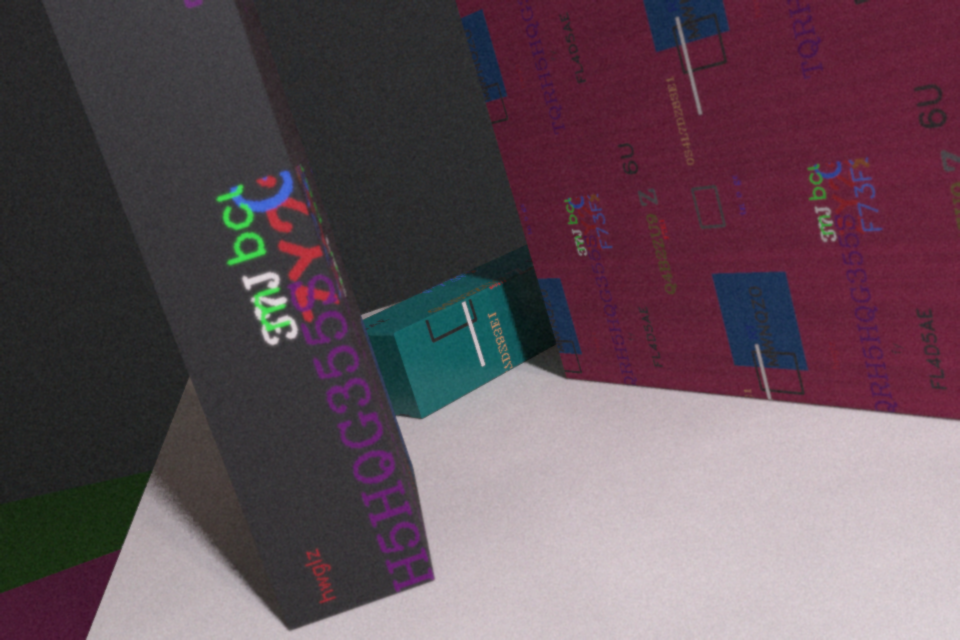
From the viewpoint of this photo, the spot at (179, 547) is 319 millimeters away.
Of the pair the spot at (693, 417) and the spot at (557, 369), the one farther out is the spot at (557, 369).
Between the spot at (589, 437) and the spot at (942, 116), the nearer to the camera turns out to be the spot at (942, 116).
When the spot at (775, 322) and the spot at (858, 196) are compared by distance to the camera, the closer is the spot at (858, 196).
